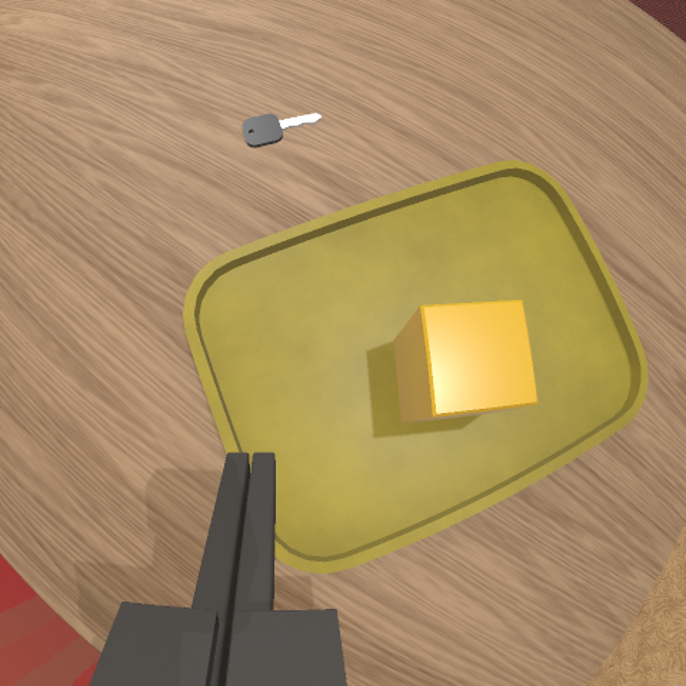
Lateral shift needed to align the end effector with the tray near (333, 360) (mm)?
right 39 mm

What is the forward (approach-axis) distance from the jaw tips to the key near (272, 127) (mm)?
201 mm

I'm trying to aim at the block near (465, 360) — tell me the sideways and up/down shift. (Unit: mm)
right 87 mm, then up 20 mm

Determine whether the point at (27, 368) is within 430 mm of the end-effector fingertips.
yes

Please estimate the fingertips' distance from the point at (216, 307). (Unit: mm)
150 mm

